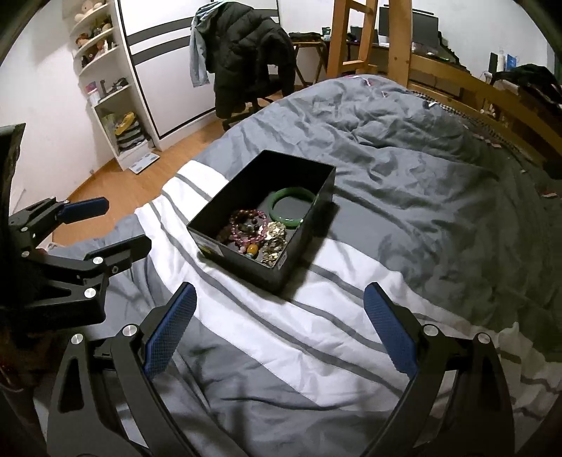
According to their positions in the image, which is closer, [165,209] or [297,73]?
[165,209]

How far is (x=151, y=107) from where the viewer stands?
1419 millimetres

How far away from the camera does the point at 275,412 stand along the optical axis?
0.447 ft

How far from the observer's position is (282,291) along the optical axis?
23.9cm

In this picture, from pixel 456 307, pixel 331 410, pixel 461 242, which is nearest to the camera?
pixel 331 410

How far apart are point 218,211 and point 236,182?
0.047 metres

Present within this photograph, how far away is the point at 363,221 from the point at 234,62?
4.101 ft

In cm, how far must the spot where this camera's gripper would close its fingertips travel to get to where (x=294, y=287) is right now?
11.8

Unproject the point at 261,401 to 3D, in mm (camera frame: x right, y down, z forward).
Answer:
(-18, 152, 144)

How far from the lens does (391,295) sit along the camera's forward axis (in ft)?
0.692

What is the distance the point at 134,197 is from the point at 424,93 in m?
1.826

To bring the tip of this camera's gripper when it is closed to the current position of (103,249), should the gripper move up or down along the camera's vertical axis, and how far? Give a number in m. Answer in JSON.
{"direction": "up", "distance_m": 0.022}

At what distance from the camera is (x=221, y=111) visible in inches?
51.64

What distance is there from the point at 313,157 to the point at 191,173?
0.785ft

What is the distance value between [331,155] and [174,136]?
6.043ft

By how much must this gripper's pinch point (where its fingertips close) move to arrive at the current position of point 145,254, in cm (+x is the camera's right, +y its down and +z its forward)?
(-10.1, -1.6, 0.7)

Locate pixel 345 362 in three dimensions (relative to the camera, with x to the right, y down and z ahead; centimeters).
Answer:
(6.2, 12.9, 17.2)

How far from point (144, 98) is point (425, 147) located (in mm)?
1964

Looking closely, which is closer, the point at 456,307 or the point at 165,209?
the point at 456,307

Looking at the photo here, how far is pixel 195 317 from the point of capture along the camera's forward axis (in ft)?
0.697

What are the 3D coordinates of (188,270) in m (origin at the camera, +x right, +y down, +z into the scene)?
(-0.115, 0.054, 0.249)

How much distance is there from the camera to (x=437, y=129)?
0.328 metres

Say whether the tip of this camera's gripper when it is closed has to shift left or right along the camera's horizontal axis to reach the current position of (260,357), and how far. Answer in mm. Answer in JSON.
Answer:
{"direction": "left", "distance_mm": 20}

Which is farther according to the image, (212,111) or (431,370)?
(212,111)

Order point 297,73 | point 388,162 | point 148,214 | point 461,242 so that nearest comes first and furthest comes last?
1. point 461,242
2. point 388,162
3. point 148,214
4. point 297,73

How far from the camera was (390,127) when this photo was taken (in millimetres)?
363

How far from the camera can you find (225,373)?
164mm
